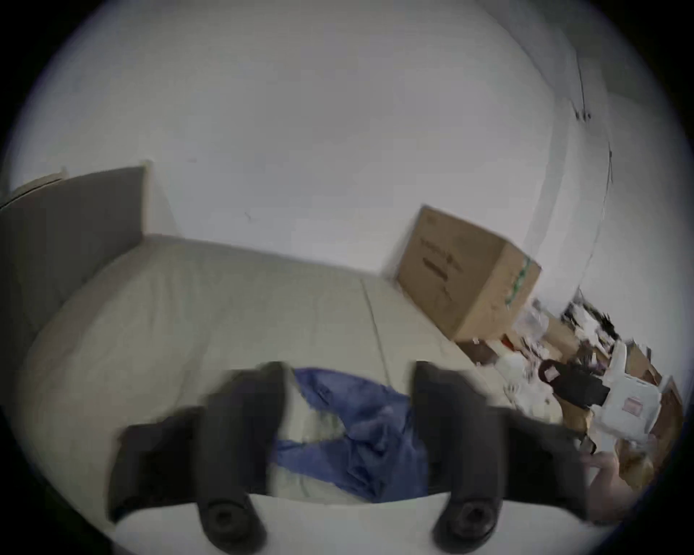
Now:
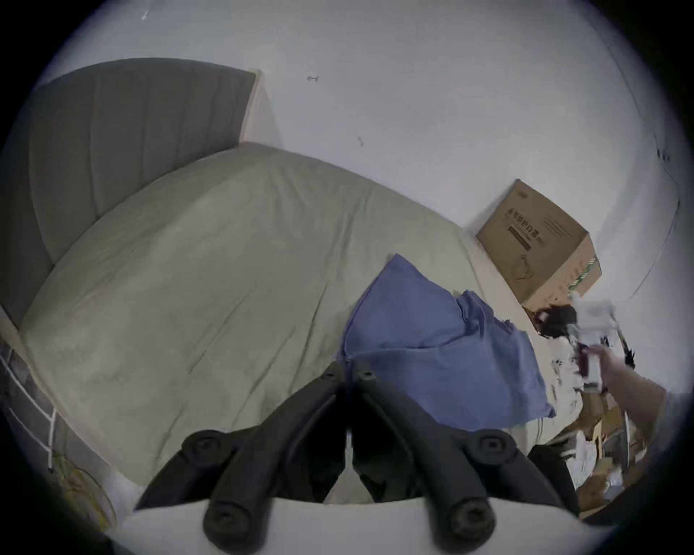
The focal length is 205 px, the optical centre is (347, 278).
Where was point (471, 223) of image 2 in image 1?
[387, 263]
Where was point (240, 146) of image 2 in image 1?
[145, 241]
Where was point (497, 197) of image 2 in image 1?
[406, 231]
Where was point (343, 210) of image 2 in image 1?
[216, 306]
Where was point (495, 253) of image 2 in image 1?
[415, 290]
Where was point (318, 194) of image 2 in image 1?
[194, 292]
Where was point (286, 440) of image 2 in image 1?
on the gripper
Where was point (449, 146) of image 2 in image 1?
[339, 196]
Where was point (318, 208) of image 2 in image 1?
[189, 312]
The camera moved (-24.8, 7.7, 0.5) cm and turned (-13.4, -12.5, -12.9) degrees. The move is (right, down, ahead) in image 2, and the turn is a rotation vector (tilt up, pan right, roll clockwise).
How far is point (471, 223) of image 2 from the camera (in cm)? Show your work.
In image 1: (387, 263)
Lens distortion: too large to triangulate
Depth by eye ≈ 113.1 cm
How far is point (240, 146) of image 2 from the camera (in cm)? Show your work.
In image 1: (145, 241)
Lens distortion: too large to triangulate
Depth by eye ≈ 72.6 cm
